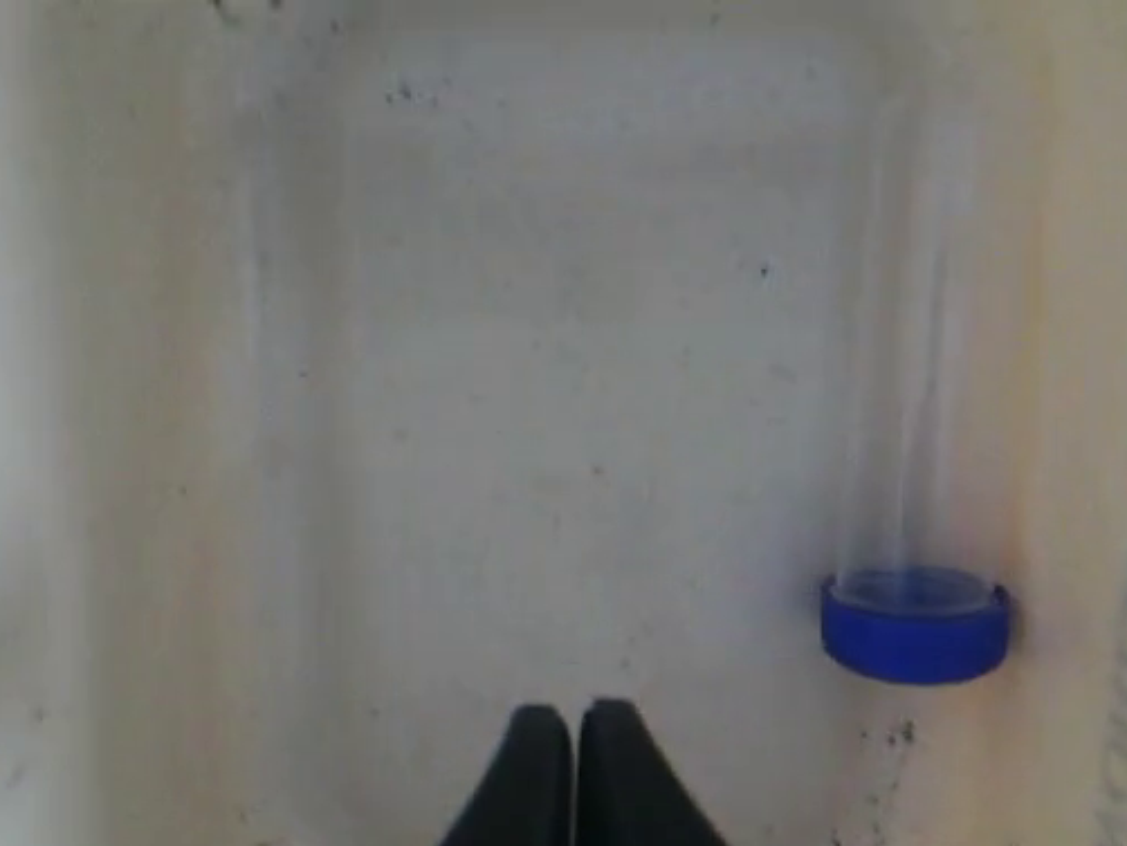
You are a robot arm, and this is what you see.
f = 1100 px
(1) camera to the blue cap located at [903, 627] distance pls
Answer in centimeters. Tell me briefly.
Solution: The range from the camera to the blue cap located at [903, 627] is 20.2 centimeters.
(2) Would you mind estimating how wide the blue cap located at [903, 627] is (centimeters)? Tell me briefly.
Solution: The true width of the blue cap located at [903, 627] is 3.4 centimeters.
